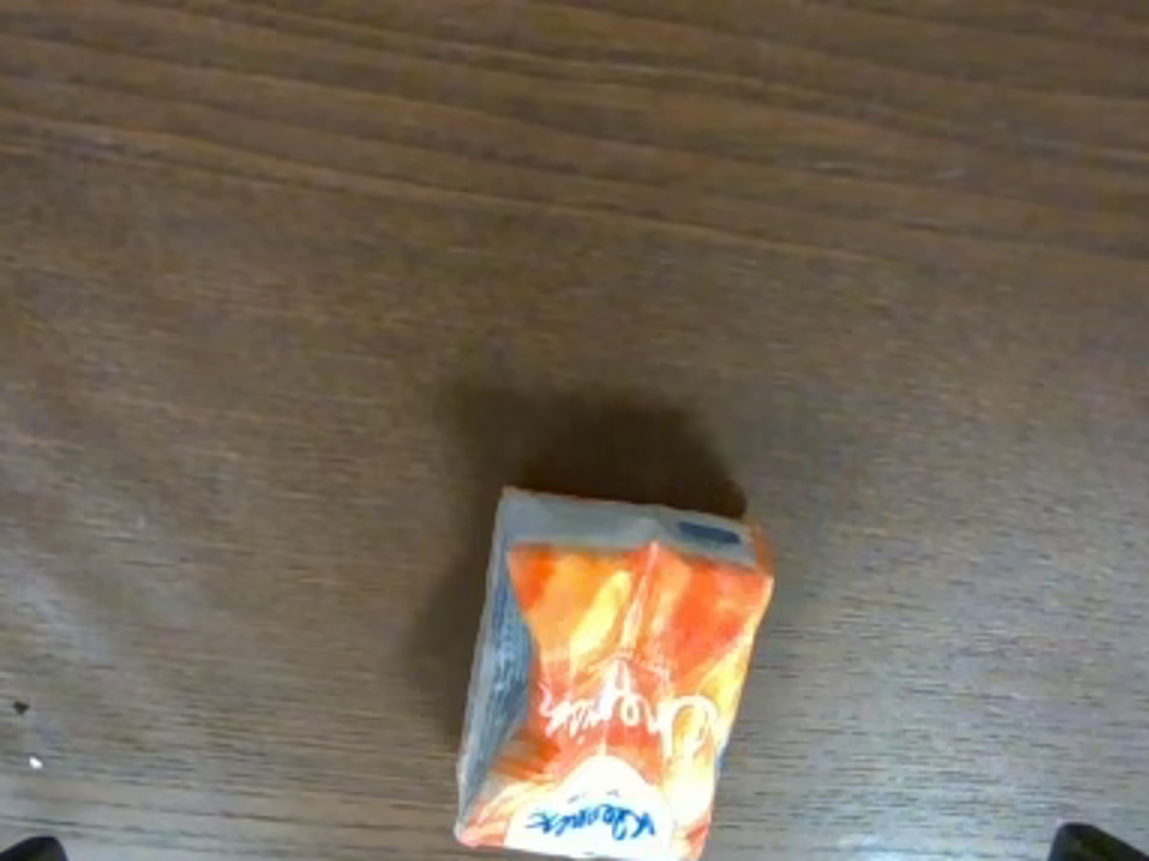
30 millimetres wide hole, the orange packet pass or not
[A] No
[B] Yes
=> A
